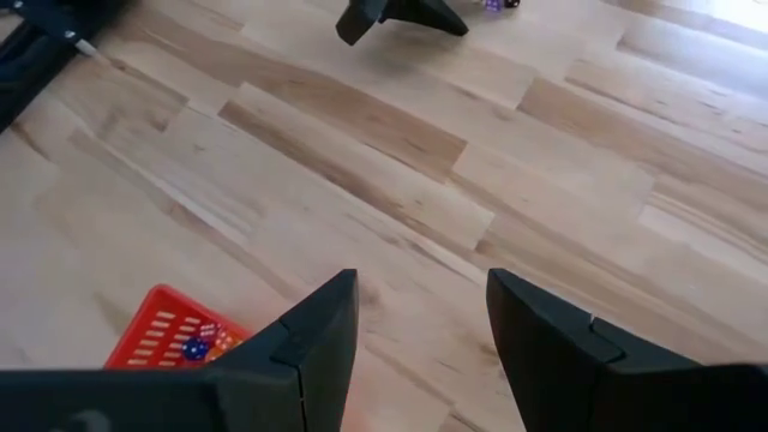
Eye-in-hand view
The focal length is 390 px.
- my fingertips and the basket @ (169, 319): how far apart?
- ~25.3cm
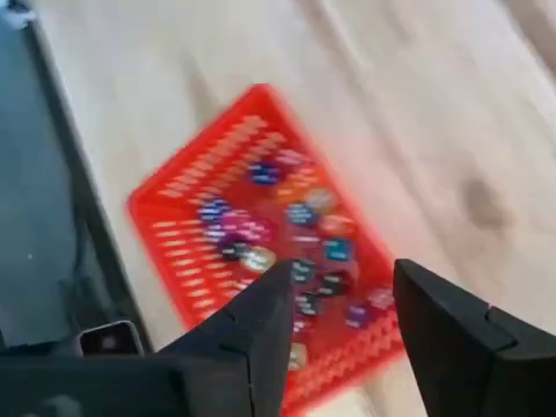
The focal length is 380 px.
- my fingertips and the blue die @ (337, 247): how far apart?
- ~11.7cm
